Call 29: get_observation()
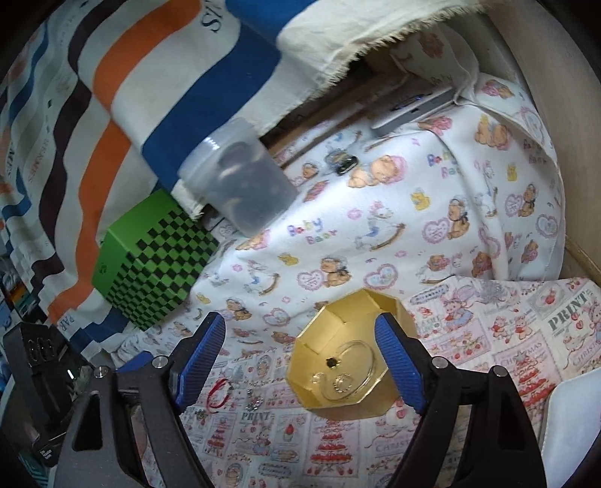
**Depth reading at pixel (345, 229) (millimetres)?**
~186 millimeters

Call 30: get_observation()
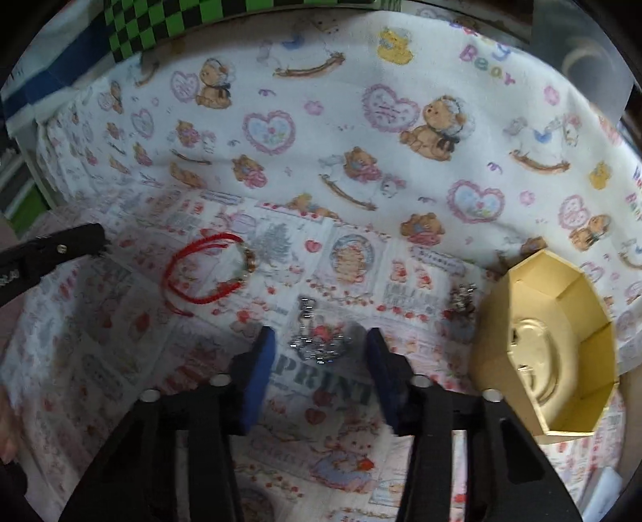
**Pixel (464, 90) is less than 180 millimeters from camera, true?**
yes

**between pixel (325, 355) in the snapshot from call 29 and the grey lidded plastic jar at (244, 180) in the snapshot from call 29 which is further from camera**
pixel (325, 355) in the snapshot from call 29

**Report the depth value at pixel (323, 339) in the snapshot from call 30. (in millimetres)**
~126 millimeters

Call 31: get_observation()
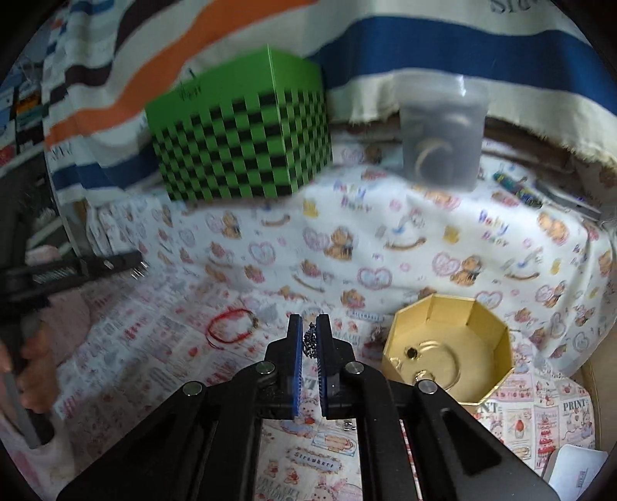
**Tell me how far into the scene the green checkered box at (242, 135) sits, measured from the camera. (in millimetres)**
~172 millimeters

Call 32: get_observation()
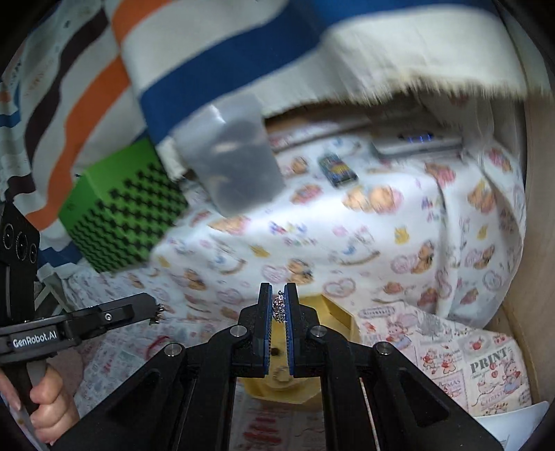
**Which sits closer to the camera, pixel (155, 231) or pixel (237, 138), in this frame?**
pixel (237, 138)

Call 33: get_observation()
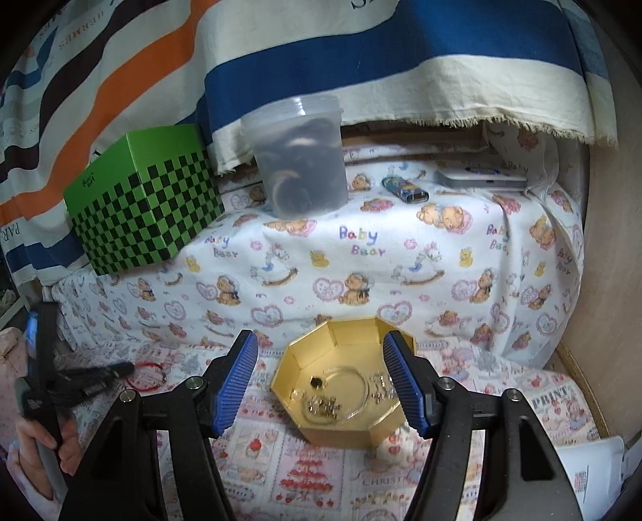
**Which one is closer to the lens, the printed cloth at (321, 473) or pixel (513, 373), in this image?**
the printed cloth at (321, 473)

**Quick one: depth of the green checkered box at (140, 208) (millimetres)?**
~178 millimeters

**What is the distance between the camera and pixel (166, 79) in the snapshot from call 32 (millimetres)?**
~154 millimeters

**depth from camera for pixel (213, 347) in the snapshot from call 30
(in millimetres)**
~120 millimeters

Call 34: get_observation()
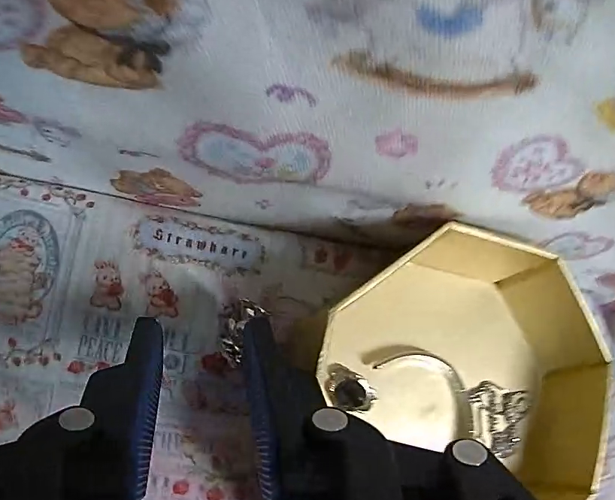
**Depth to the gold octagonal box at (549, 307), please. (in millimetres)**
~161 millimeters

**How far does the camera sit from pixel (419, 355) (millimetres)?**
~161 millimeters

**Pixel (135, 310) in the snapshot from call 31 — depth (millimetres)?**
~297 millimeters

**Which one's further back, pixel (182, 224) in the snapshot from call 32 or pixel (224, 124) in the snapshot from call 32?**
pixel (182, 224) in the snapshot from call 32

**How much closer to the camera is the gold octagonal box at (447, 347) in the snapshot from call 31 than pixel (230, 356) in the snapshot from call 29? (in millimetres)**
148 millimeters

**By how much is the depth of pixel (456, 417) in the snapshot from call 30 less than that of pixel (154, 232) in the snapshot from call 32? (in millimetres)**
178 millimeters

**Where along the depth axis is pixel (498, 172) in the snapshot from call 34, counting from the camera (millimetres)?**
~111 millimeters

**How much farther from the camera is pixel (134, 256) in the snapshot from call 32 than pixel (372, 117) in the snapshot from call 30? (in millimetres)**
108 millimeters

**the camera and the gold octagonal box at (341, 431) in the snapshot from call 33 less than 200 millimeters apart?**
yes

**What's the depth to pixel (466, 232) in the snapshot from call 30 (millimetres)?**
~139 millimeters

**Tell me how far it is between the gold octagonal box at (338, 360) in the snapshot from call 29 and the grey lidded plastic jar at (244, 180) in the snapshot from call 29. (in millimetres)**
~201 millimeters

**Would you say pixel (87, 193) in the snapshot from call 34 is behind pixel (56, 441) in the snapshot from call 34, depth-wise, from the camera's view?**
yes

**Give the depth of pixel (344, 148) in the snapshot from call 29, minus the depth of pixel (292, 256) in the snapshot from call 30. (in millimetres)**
84 millimeters

